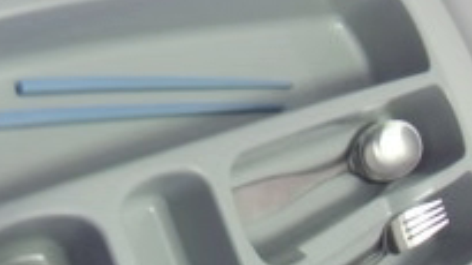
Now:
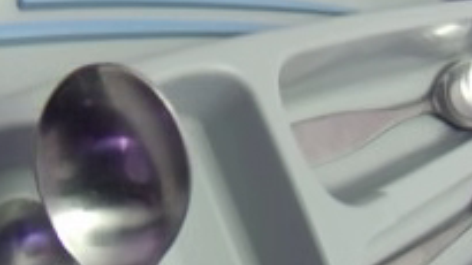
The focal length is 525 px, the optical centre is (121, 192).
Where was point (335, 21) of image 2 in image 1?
[278, 118]
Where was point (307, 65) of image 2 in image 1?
[250, 154]
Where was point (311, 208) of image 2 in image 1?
out of view
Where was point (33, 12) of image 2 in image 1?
[30, 99]
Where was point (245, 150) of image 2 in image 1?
[200, 227]
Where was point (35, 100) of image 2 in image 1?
[52, 197]
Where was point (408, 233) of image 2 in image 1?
out of view
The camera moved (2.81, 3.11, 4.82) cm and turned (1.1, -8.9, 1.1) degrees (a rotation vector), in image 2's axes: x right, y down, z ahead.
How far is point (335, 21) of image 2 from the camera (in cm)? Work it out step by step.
In image 1: (278, 118)
Lens distortion: too large to triangulate
Depth by eye ~ 17.3 cm
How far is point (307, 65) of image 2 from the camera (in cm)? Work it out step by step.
In image 1: (250, 154)
Lens distortion: too large to triangulate
Depth by eye ~ 17.9 cm
